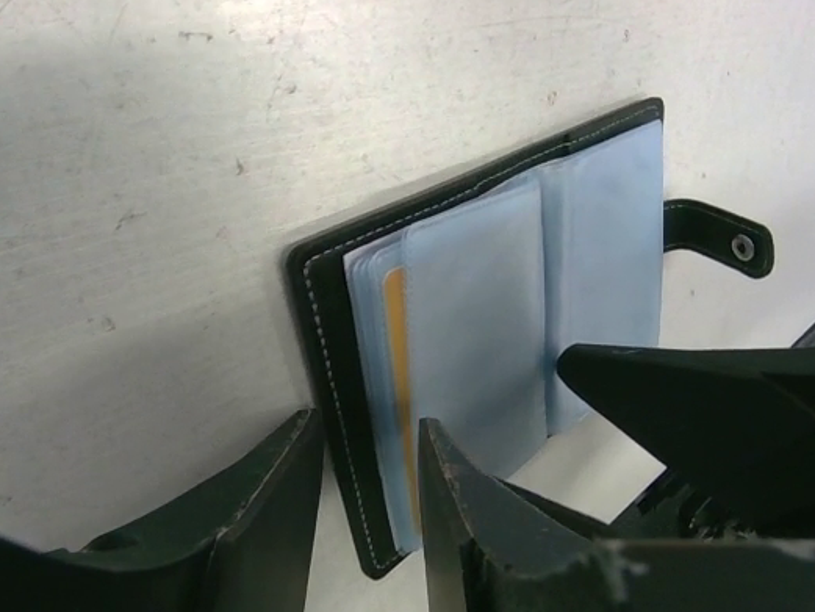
Robot, how far are your fingertips from the card holder at (376, 280)?
[a] 1.7 centimetres
[b] 7.3 centimetres
[c] 3.6 centimetres
[d] 0.9 centimetres
[c]

gap between jaw tips and the tan credit card at (396, 323)?
[a] 4.6 centimetres
[b] 1.5 centimetres
[c] 2.6 centimetres
[c]

